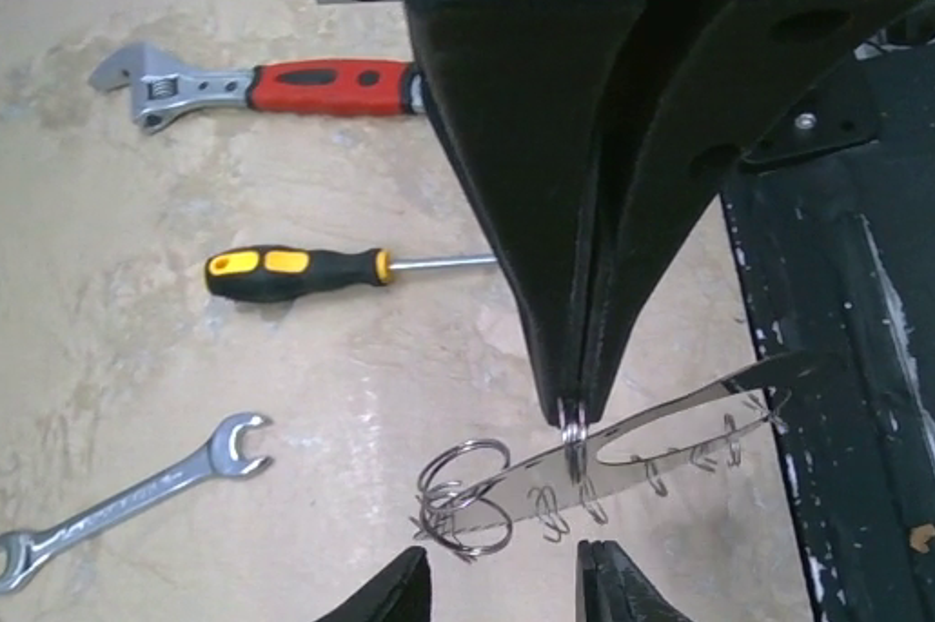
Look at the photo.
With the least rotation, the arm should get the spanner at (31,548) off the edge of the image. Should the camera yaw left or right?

Right

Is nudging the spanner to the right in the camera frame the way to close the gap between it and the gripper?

Yes

